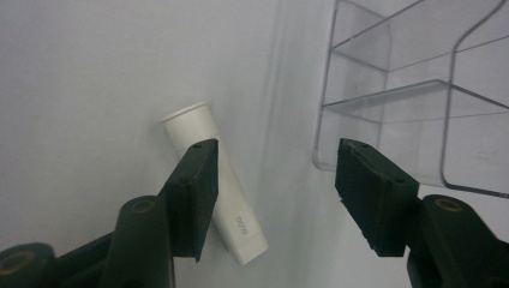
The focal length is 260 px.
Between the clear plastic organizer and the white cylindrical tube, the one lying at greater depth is the white cylindrical tube.
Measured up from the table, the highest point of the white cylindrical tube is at 2.5 centimetres.
